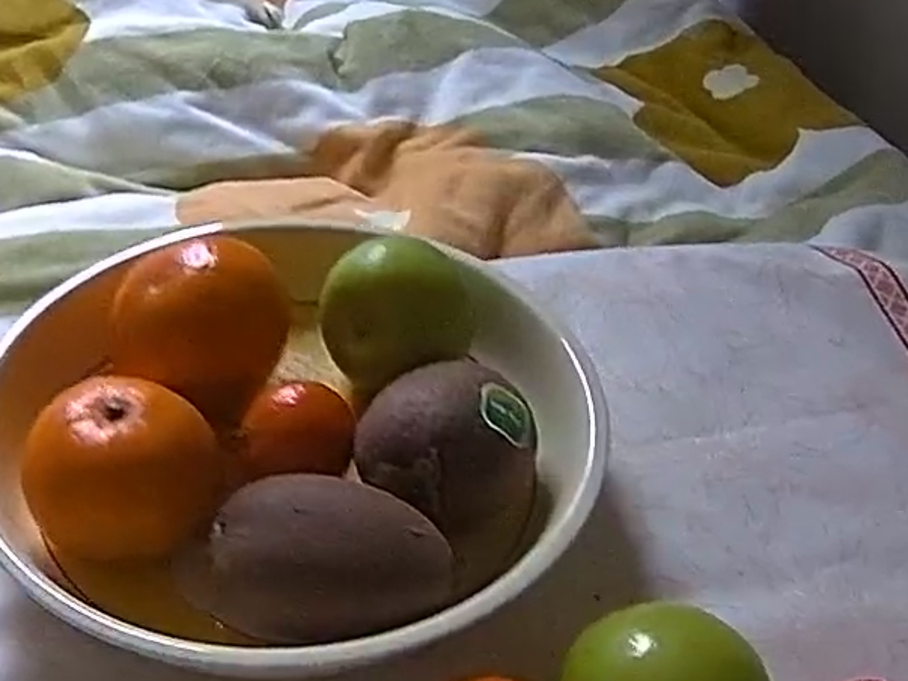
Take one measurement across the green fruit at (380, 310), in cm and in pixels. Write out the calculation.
Physical size ≈ 5.2 cm
Edge pixels: (320, 333), (468, 277)
Apparent size = √((468 - 320)² + (333 - 277)²) = 158 px
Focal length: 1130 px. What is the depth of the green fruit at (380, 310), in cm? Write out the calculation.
Distance = focal length · physical size / apparent size = 1130 · 5.2 / 158 = 37.2 cm
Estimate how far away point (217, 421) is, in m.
0.356
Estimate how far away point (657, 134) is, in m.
0.878
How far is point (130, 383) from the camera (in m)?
0.325
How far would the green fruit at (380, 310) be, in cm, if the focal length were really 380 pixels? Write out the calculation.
Distance = focal length · physical size / apparent size = 380 · 5.2 / 158 = 12.5 cm
